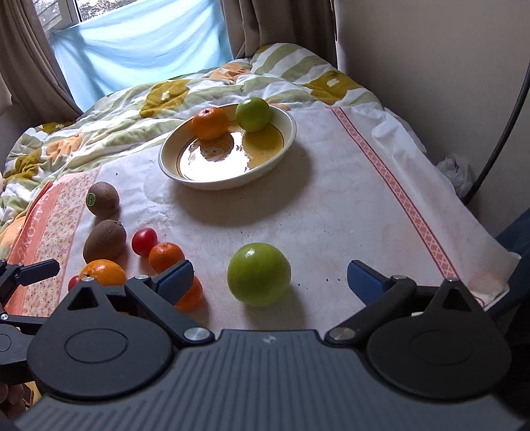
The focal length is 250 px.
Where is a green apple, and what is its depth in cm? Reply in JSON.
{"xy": [258, 276], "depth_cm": 18.2}
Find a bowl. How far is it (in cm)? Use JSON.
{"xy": [219, 163], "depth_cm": 33.7}
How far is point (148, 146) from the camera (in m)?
0.750
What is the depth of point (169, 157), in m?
0.341
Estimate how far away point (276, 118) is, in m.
0.366
